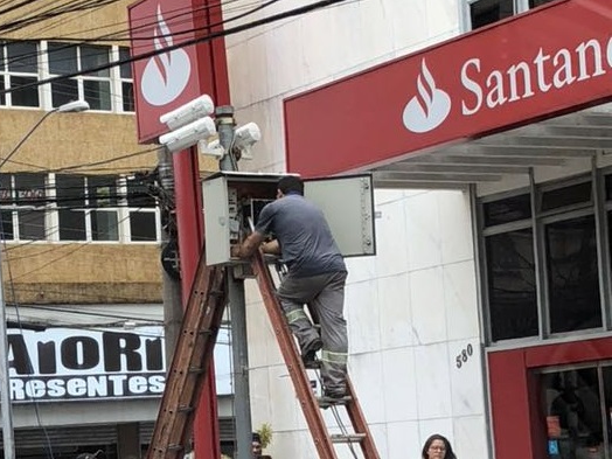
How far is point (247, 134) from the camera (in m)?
11.695
